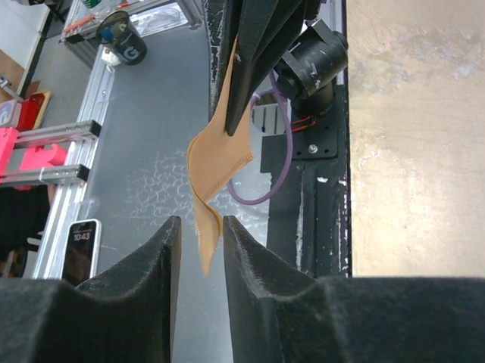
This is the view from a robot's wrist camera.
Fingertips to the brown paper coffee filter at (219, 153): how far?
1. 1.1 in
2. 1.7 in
2

